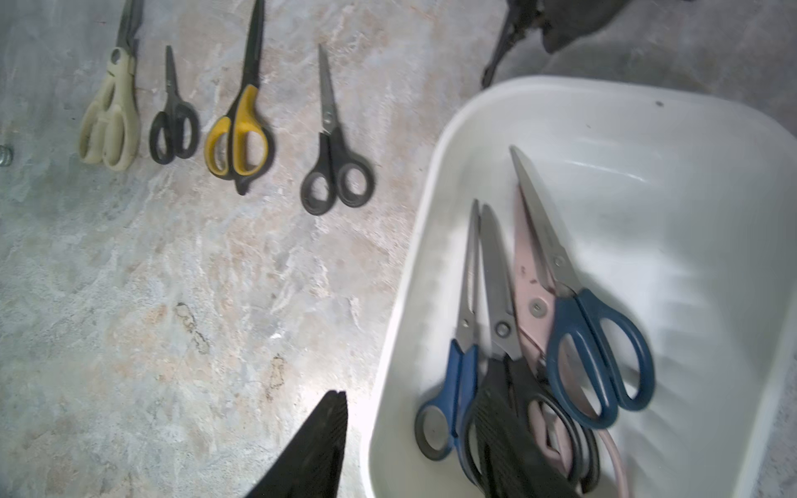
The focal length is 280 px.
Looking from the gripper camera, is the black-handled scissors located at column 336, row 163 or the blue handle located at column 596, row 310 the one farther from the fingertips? the black-handled scissors
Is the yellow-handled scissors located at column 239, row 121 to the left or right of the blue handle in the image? left
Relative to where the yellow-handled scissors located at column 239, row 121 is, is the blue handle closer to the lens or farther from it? closer
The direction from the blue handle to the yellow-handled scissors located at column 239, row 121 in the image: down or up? up
